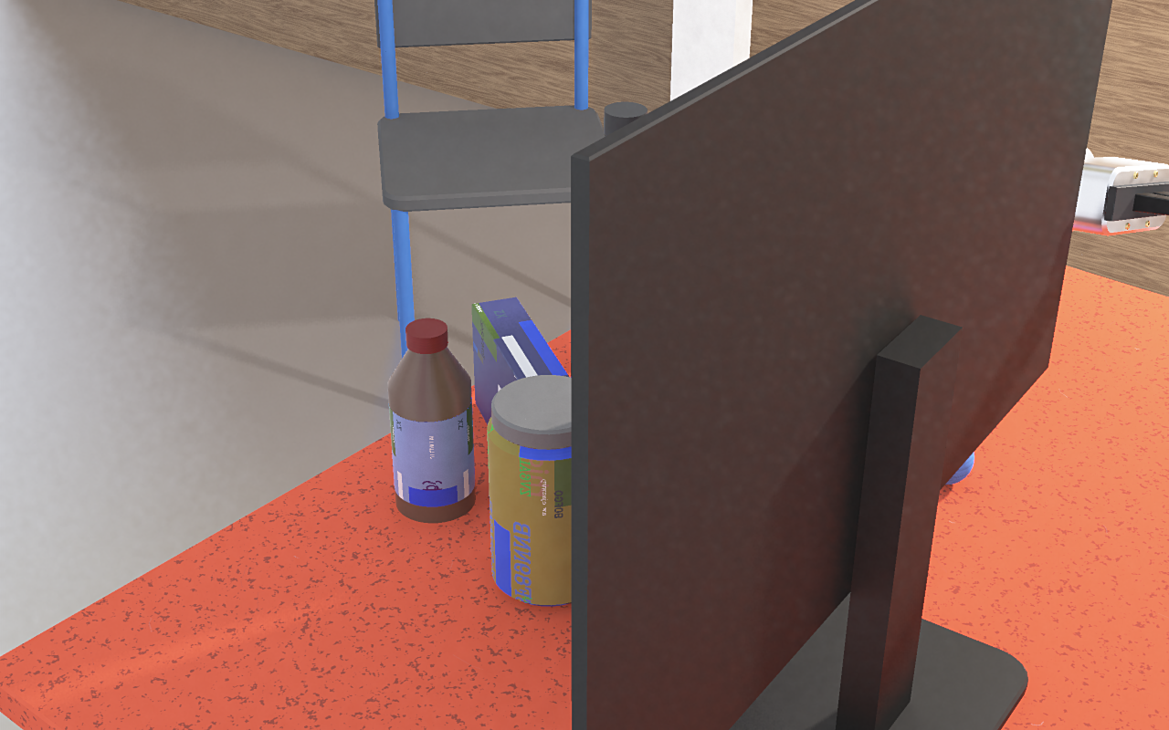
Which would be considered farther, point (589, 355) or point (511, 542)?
point (511, 542)

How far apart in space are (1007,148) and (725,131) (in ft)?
1.17

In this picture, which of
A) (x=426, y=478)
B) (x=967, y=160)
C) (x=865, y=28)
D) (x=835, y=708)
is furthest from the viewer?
(x=426, y=478)

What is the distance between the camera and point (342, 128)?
14.156 feet

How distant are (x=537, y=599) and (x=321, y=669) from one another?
0.502 feet

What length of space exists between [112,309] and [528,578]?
2536mm

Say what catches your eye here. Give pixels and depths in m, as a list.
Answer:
- bottle [431, 428]: 1.135 m

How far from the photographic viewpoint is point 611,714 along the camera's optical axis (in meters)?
0.69

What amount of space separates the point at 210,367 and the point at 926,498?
248.1 centimetres

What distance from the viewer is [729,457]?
717mm

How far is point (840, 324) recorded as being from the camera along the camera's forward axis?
0.78m

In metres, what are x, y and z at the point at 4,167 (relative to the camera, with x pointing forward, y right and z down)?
(4.072, -1.499, -0.511)

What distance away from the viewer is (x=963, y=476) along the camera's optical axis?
120.6cm

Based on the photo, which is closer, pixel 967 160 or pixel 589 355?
pixel 589 355

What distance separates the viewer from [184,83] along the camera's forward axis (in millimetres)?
4615

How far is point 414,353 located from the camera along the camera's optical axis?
1.13 m

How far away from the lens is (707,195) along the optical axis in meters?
0.62

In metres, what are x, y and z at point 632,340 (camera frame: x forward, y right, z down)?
(0.608, 0.019, -0.009)
